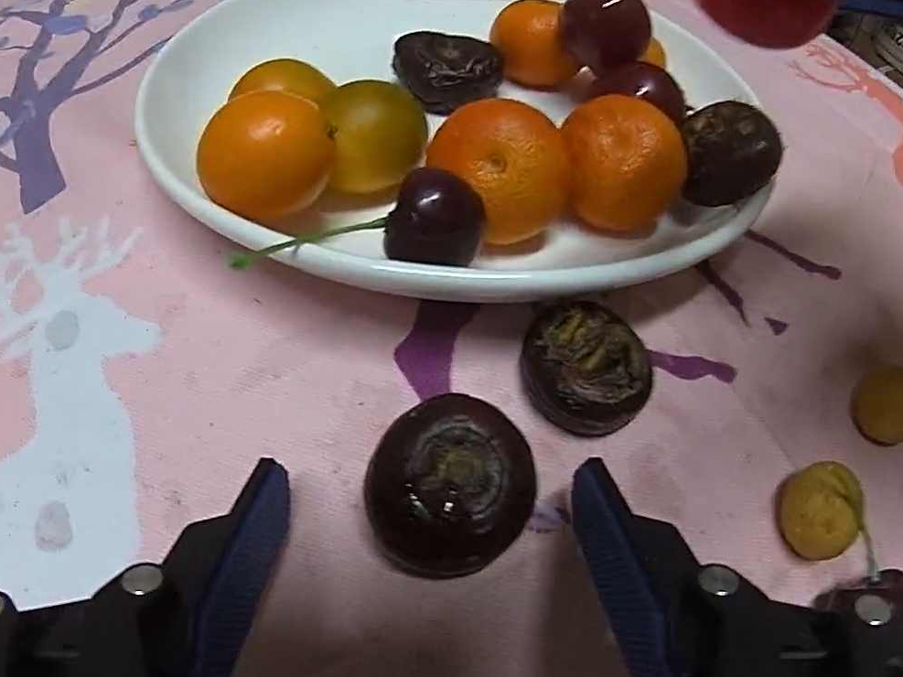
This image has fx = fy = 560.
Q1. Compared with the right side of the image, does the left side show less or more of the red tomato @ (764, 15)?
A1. less

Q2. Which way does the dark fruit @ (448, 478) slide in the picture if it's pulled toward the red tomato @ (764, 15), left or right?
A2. right

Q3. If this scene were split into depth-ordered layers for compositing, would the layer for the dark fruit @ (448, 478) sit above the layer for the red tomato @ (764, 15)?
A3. no

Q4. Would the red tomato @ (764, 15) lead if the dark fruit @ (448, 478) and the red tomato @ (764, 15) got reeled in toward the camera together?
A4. yes

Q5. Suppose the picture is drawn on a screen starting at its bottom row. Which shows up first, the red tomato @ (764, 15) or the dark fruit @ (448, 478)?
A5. the dark fruit

